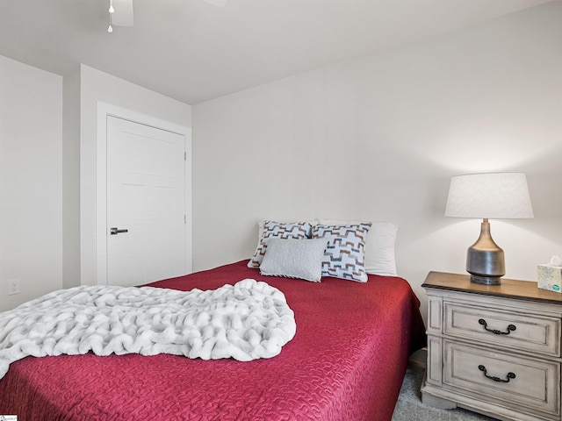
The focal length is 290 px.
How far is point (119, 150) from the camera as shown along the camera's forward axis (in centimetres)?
296

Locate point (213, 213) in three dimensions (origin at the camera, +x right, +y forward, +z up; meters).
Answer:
(-0.79, 3.46, -0.04)

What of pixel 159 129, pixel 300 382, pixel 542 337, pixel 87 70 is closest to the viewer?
pixel 300 382

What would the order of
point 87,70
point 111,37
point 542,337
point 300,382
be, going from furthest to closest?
point 87,70 → point 111,37 → point 542,337 → point 300,382

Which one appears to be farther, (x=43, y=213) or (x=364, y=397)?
(x=43, y=213)

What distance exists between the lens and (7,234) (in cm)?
258

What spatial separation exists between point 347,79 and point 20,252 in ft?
10.8

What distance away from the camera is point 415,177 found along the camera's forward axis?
2.21 meters

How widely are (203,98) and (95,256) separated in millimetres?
2053

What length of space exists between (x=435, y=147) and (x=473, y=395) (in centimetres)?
155

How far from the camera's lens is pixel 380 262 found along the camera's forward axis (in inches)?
82.1

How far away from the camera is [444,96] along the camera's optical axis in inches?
83.4

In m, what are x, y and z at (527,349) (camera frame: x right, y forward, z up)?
(1.20, 1.43, -0.68)

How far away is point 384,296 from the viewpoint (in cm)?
160

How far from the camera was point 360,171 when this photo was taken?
8.01 feet

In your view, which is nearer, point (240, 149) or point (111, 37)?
point (111, 37)

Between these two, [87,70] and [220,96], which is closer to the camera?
[87,70]

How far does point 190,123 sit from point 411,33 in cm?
260

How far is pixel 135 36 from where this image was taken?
7.30 feet

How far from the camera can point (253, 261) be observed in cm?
234

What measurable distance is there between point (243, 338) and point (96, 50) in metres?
2.69

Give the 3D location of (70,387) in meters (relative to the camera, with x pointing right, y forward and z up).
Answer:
(-0.55, 0.77, -0.47)

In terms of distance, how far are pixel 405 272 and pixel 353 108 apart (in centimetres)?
140
